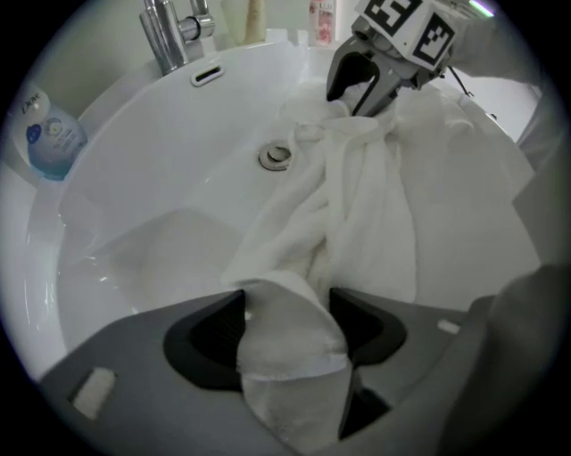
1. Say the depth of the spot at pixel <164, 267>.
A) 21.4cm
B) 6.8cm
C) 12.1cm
C) 12.1cm
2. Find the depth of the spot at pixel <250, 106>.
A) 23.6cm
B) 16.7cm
B) 16.7cm
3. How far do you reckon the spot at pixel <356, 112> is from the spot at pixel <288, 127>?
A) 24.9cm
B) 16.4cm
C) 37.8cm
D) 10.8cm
D) 10.8cm
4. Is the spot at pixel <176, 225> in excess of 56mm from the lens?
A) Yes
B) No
A) Yes
